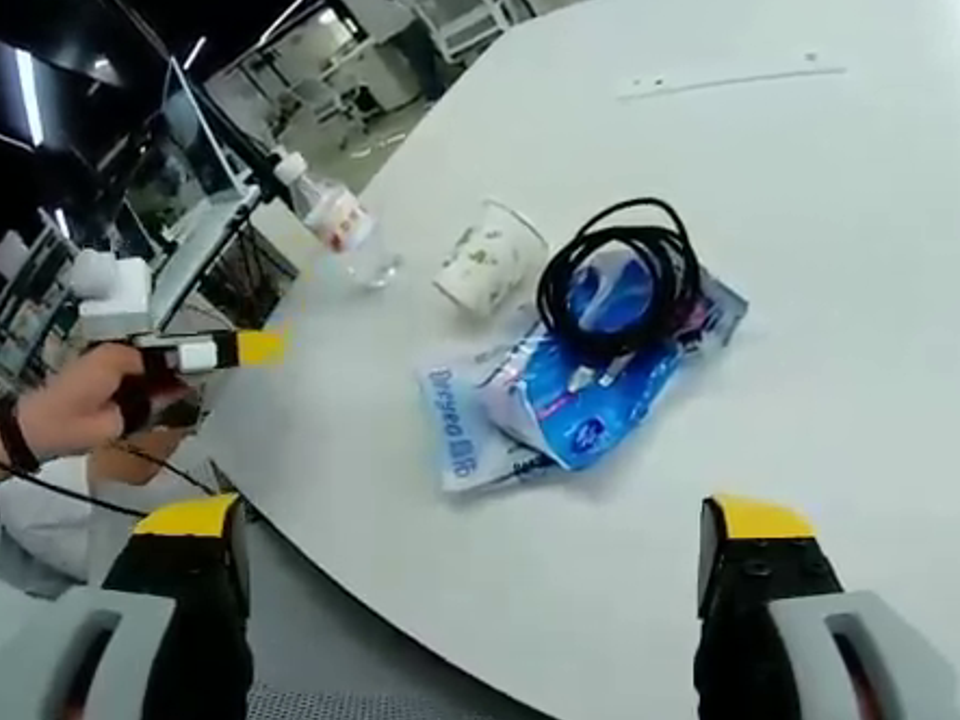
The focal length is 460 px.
**Does a 15 centimeters opening suffice to grasp the cup @ (499, 248) across its width?
A. Yes B. No**
A

**Work out how far the bottle @ (326, 204) is from the cup @ (499, 248).
A. 20 centimeters B. 33 centimeters C. 12 centimeters**
A

**How do the cup @ (499, 248) and the bottle @ (326, 204) compare, which is closer to the camera?
A. the cup B. the bottle**
A

